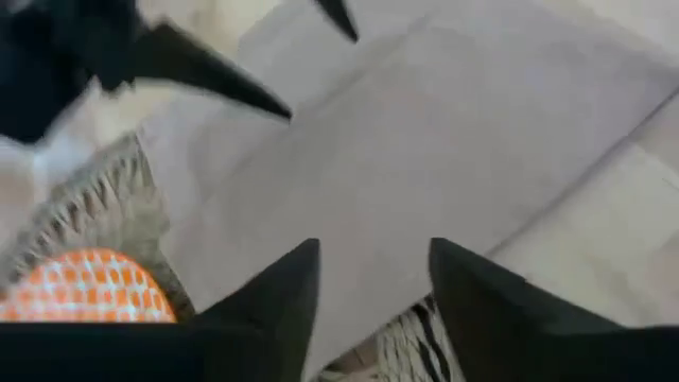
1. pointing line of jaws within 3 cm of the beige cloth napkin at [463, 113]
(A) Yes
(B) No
B
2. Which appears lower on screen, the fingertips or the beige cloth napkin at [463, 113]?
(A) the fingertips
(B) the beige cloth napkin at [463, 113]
A
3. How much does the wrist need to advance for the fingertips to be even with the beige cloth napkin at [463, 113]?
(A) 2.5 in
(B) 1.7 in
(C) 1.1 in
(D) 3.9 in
D
